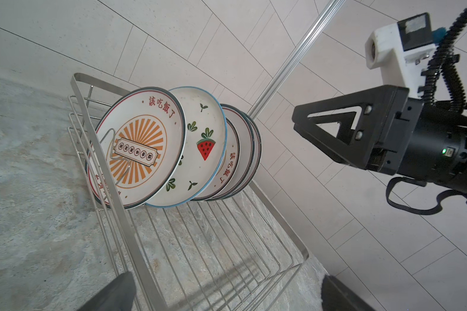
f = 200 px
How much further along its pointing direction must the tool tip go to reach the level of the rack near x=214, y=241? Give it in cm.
Close to 24.2 centimeters.
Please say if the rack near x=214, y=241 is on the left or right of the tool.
Left, that's it.
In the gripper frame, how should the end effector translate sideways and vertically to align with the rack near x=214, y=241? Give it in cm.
Shift 2.3 centimeters to the left and 21.9 centimeters down.
